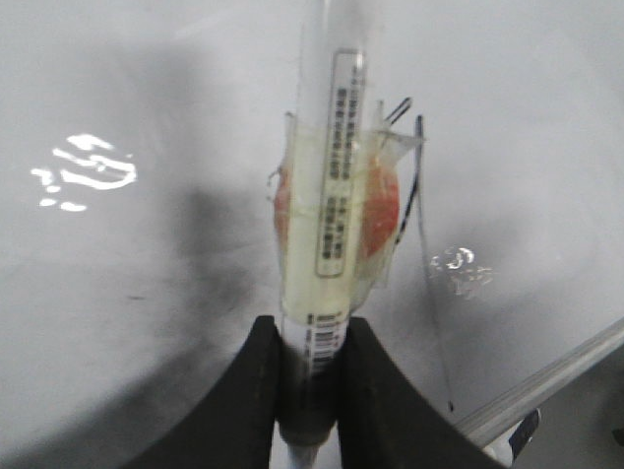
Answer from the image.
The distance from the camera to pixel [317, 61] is 8.6 cm.
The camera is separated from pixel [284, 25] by 14.0 cm.
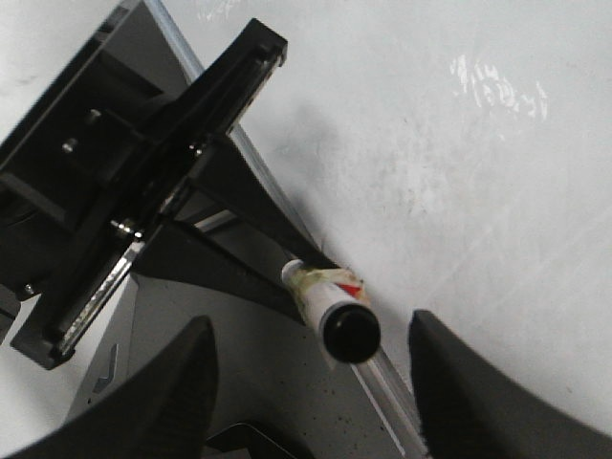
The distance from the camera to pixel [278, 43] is 19.5 cm.
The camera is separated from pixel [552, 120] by 19.1 cm.
